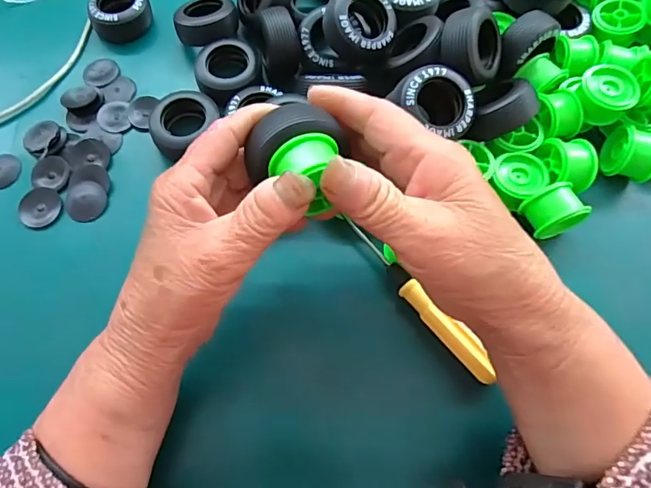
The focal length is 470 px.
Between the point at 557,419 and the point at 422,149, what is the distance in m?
0.12

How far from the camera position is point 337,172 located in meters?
0.19

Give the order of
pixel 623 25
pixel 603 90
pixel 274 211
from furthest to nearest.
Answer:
pixel 623 25 > pixel 603 90 > pixel 274 211

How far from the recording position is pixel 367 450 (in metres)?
0.29

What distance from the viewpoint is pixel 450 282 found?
0.19 metres

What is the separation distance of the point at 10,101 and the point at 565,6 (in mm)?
425

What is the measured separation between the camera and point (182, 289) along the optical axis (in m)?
0.19

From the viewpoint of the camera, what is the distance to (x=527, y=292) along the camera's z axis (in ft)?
0.65

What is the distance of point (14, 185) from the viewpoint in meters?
0.30

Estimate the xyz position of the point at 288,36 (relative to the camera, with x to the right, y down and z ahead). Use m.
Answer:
(-0.026, -0.143, 0.311)

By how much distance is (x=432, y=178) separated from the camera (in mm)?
202

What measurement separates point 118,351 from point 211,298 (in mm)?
51

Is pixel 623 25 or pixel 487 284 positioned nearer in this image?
pixel 487 284

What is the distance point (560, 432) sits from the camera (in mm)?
217

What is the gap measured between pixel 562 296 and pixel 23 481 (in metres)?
0.23

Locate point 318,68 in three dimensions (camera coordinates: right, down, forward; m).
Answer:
(-0.006, -0.127, 0.331)

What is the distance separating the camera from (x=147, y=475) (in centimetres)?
22.4

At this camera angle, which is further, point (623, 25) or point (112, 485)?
point (623, 25)

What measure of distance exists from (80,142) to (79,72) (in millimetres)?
65

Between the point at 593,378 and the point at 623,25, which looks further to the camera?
the point at 623,25

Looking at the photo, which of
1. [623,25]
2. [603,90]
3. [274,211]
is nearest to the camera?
[274,211]

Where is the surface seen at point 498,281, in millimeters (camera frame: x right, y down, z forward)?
(65, 13, 195)

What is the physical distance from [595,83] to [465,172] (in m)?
0.17
